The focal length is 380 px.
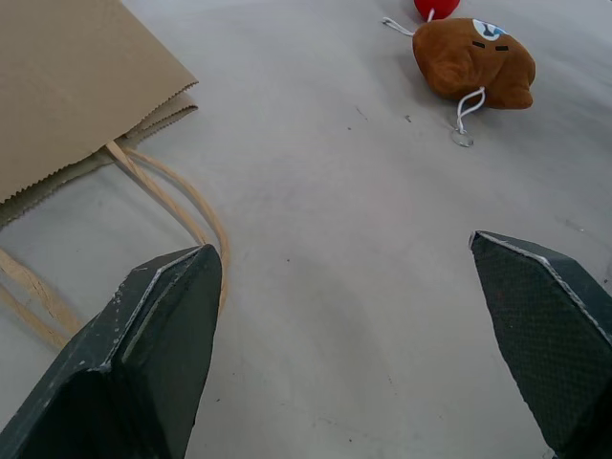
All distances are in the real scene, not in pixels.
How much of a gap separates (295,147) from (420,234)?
0.081m

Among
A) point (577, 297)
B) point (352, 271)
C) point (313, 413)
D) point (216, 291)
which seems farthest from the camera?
point (352, 271)

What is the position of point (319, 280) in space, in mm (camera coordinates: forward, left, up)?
(162, -5, -23)

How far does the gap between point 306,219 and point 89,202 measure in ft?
0.306

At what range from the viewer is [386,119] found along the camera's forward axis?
0.805ft

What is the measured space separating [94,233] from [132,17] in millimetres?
128

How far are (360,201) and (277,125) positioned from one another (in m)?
0.066

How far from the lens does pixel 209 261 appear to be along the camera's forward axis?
3.61 inches

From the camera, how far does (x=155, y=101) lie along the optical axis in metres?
0.190

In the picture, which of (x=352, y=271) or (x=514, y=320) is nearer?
(x=514, y=320)

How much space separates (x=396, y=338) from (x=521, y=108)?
22.5 cm

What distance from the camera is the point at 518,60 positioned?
264 mm

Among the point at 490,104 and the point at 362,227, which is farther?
the point at 490,104

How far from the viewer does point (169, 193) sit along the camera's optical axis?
0.552ft

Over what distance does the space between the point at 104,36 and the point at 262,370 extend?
0.181m

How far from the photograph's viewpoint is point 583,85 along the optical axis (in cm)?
34.4

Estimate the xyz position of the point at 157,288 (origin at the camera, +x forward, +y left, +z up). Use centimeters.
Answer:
(6.8, 2.8, -1.1)

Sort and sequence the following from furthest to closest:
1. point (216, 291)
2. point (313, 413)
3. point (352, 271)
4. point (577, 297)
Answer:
point (352, 271), point (313, 413), point (216, 291), point (577, 297)

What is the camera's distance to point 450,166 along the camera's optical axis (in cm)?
23.1

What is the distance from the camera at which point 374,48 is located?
29.5 cm

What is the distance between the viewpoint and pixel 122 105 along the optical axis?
0.180 metres

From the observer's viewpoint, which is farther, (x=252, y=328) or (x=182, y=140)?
(x=182, y=140)

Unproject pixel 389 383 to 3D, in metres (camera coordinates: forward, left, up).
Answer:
(0.141, -0.030, -0.059)
